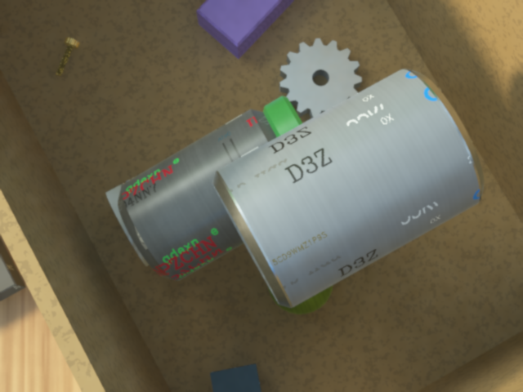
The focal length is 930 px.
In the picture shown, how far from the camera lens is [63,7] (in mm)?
612

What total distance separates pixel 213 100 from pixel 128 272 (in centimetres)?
12.3

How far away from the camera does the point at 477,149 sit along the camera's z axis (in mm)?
596

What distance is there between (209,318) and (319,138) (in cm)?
20.0

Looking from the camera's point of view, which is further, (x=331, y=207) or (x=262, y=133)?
(x=262, y=133)

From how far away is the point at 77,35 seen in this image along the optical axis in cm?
60.9

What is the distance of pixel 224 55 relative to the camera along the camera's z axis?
60.7cm

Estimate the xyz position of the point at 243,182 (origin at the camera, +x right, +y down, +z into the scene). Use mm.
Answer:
(-8, -6, 414)

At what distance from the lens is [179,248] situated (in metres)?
0.481

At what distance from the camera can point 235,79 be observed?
604 millimetres

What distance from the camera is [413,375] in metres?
0.573

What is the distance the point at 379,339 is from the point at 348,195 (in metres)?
0.196

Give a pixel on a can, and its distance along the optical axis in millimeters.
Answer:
[351, 185], 406 millimeters

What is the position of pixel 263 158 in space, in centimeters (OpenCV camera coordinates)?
(0.1, -1.7, 42.1)

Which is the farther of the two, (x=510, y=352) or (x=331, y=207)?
(x=510, y=352)

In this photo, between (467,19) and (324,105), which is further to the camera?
(324,105)

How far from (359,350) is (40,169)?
0.730ft

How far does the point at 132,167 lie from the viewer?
0.594 meters
